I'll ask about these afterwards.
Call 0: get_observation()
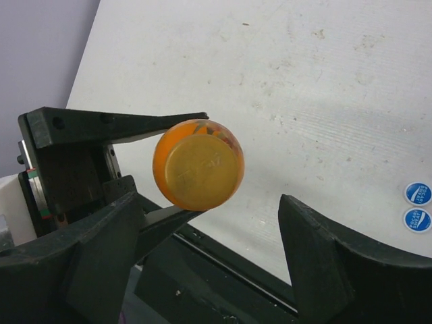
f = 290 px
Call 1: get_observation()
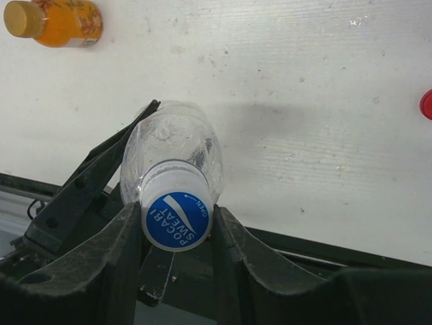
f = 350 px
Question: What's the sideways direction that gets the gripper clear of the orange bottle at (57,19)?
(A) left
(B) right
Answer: B

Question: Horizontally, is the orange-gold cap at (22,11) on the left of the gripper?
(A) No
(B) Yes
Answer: B

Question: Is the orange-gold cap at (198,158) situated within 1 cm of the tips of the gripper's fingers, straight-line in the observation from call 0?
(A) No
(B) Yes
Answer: A

